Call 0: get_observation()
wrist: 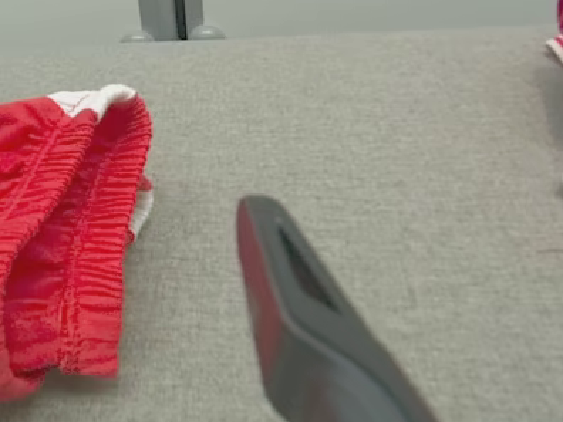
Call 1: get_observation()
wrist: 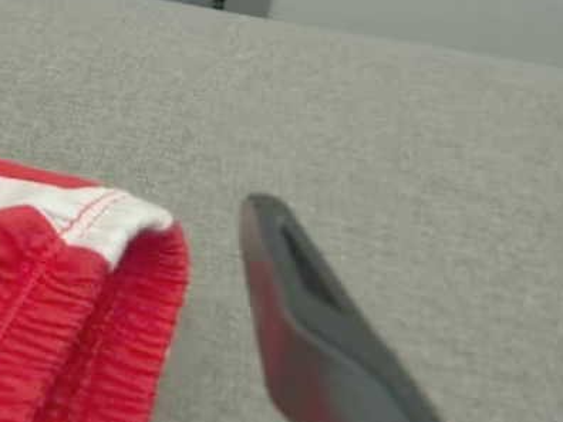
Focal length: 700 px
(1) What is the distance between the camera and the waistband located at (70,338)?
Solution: roughly 130 mm
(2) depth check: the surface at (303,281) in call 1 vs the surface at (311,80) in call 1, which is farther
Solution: the surface at (311,80) in call 1
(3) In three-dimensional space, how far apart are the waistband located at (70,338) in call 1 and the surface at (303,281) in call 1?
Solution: roughly 58 mm
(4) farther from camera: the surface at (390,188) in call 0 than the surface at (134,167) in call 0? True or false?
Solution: true
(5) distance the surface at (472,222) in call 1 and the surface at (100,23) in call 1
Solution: roughly 176 mm
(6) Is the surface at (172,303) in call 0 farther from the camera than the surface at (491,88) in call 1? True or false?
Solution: false
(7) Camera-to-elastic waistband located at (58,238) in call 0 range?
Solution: roughly 197 mm
